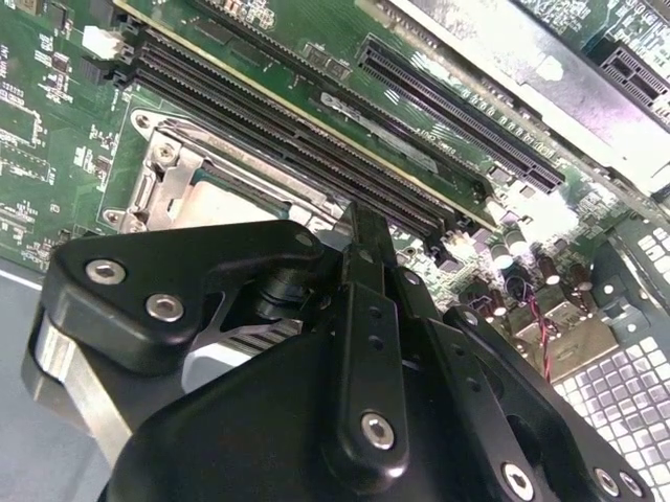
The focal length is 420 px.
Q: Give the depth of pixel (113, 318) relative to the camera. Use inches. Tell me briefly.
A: Seen from the camera, pixel (113, 318) lies at a depth of 2.6 in.
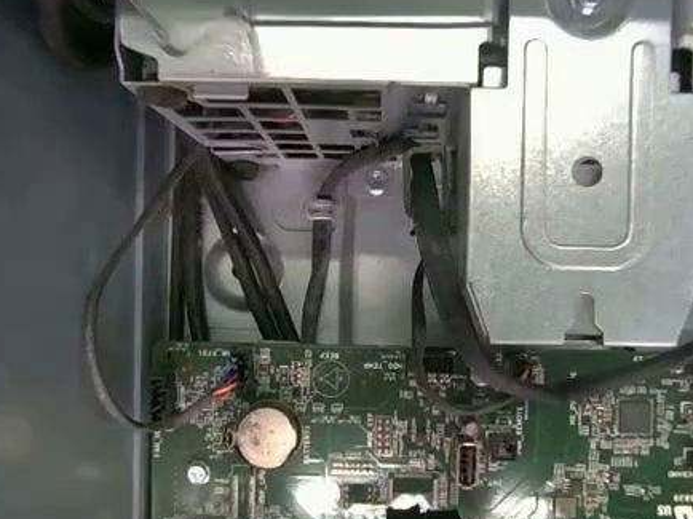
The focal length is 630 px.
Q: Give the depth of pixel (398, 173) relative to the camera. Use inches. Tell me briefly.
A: Seen from the camera, pixel (398, 173) lies at a depth of 8.8 in.
